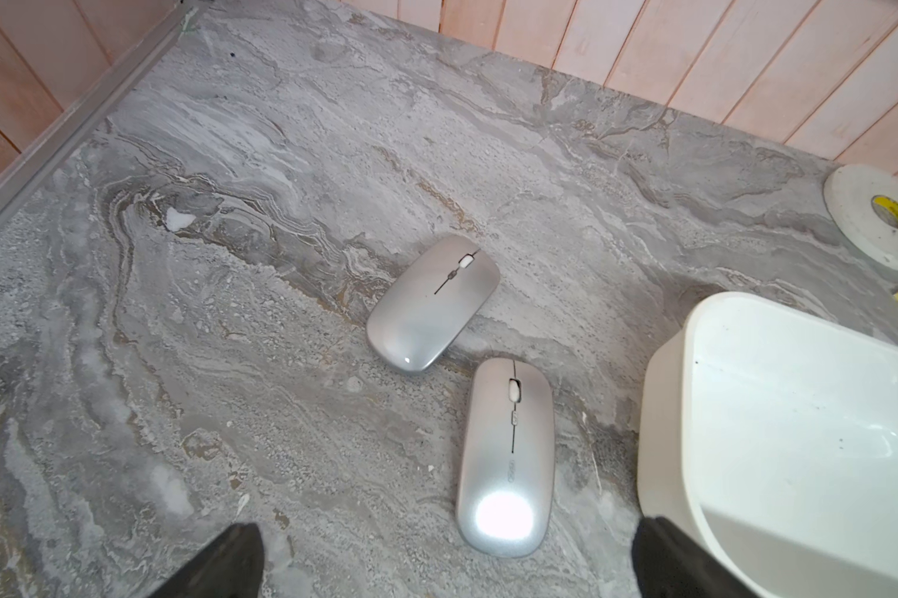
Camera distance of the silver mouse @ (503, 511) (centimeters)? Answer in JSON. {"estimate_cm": 21.8}
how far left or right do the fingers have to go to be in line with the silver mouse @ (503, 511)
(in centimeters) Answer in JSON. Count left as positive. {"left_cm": -3.0}
